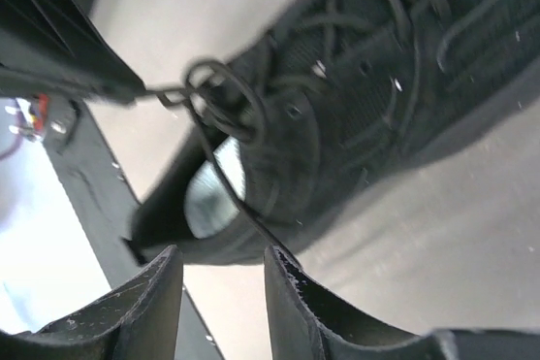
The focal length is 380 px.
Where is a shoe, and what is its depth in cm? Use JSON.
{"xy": [393, 65], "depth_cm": 14.1}
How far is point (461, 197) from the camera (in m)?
0.203
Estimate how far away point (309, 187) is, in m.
0.174
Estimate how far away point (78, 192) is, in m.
0.466
